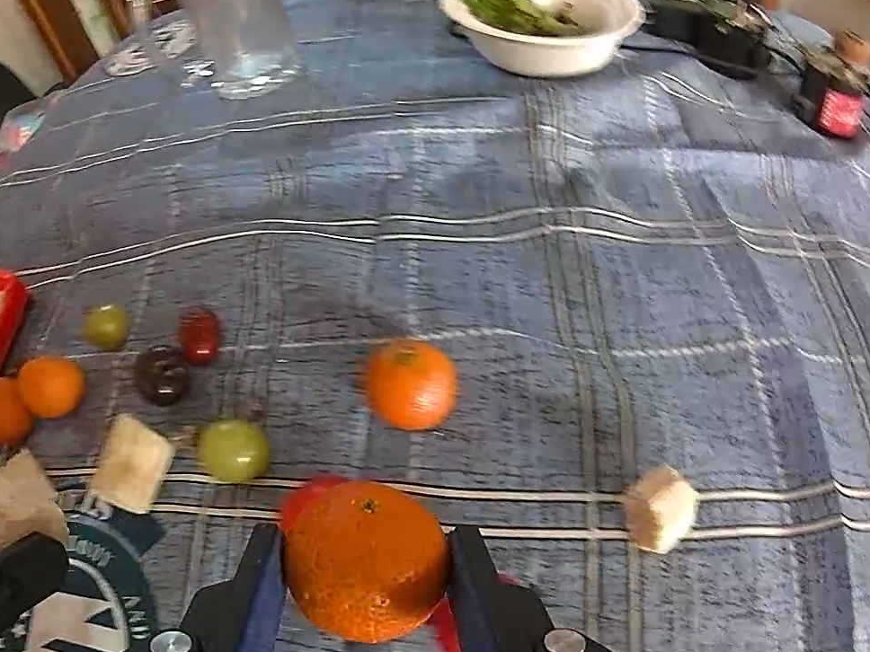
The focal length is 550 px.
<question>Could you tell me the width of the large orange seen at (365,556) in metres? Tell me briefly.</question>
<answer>That'd be about 0.034 m.</answer>
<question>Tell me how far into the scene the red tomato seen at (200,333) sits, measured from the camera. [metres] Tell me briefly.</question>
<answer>The red tomato seen at (200,333) sits about 0.254 m away.</answer>
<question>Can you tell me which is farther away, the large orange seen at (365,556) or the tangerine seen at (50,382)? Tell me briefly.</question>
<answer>The tangerine, by depth.</answer>
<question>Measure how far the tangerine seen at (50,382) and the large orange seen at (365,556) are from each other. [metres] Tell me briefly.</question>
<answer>Best guess: 0.217 m.</answer>
